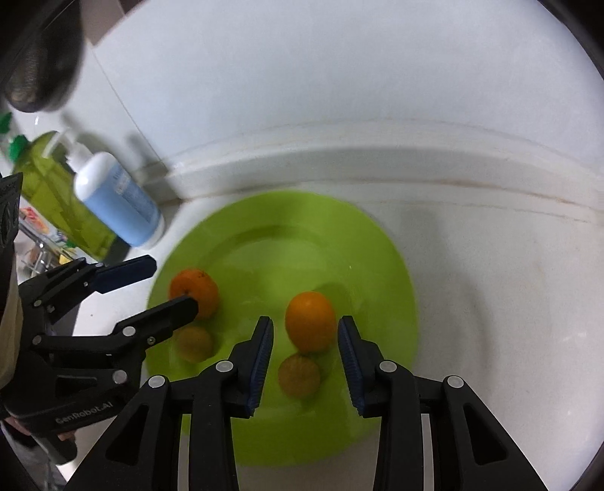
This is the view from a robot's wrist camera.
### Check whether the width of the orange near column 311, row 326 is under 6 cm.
Yes

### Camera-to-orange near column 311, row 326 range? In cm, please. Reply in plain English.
The distance from the camera to the orange near column 311, row 326 is 13.1 cm.

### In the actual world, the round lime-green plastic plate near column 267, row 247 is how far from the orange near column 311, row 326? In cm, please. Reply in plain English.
The Euclidean distance from the round lime-green plastic plate near column 267, row 247 to the orange near column 311, row 326 measures 9.1 cm.

